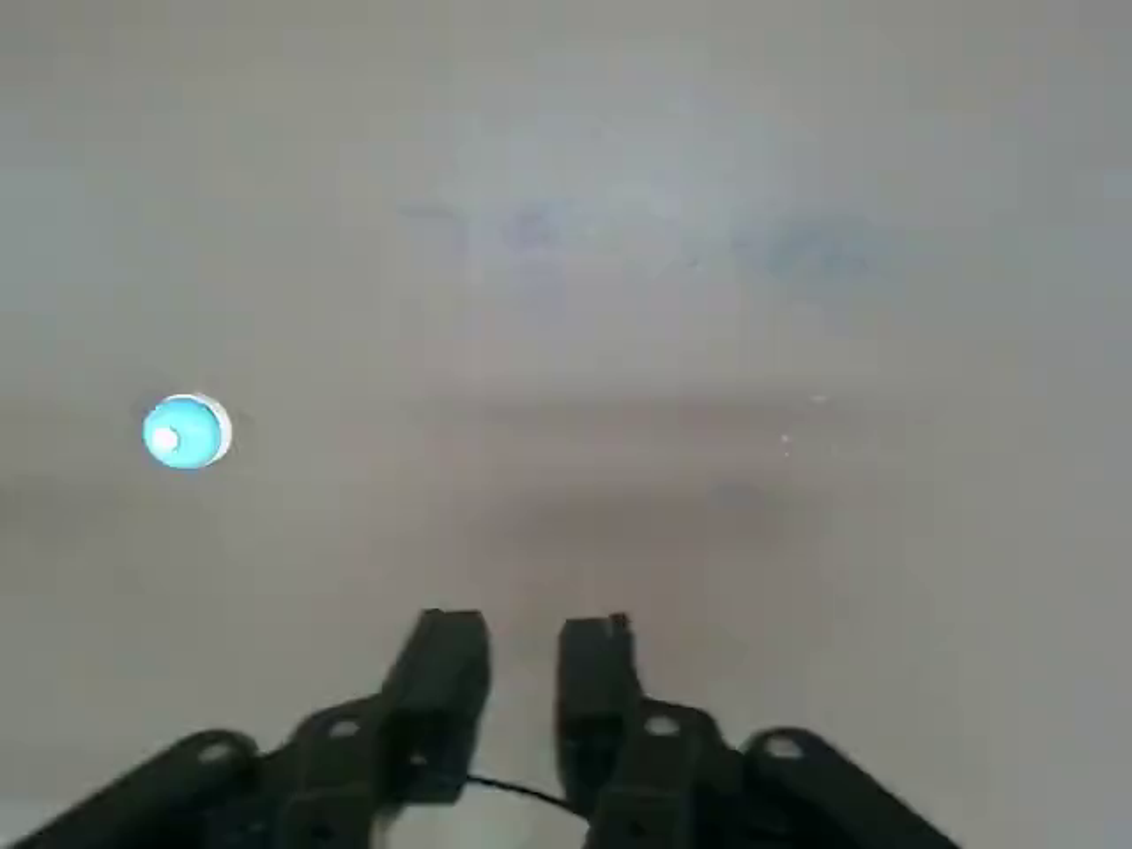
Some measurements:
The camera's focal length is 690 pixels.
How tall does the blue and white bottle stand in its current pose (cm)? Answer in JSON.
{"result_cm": 3.8}
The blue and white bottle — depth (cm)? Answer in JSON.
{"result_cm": 54.5}
